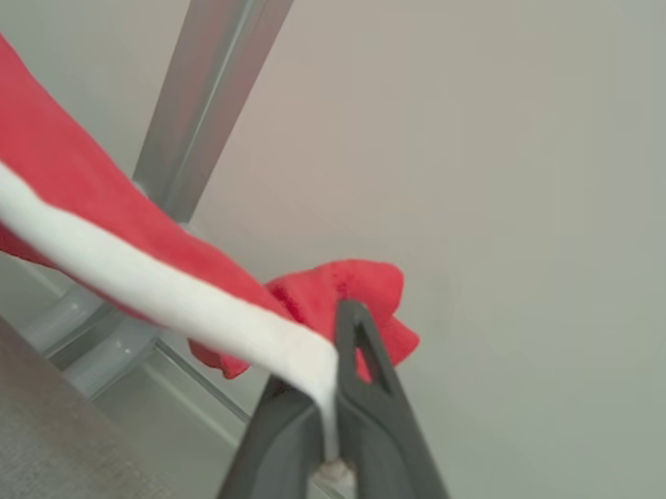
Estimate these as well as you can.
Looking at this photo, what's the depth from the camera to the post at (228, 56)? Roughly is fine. 42 cm
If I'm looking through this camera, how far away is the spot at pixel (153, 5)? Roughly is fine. 43 cm
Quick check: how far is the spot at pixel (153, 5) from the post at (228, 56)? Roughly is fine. 8 cm
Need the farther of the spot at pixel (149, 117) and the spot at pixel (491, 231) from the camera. The spot at pixel (149, 117)
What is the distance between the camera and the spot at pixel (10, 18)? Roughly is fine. 49 cm
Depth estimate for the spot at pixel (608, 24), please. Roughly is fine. 32 cm
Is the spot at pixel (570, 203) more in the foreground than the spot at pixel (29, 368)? No
